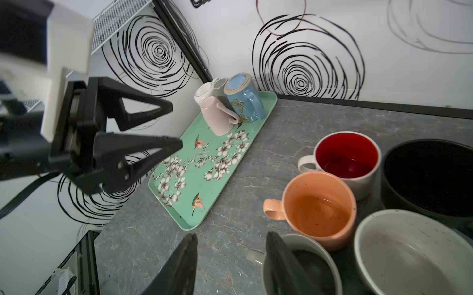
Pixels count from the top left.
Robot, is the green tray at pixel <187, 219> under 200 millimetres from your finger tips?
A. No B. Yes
A.
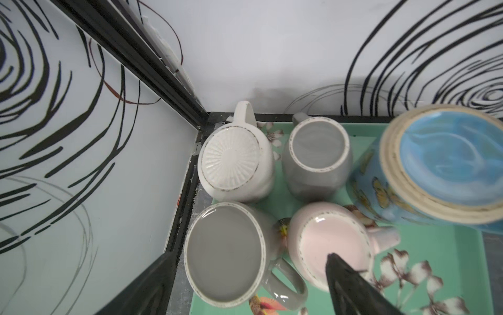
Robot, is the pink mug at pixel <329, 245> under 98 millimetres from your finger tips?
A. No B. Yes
B.
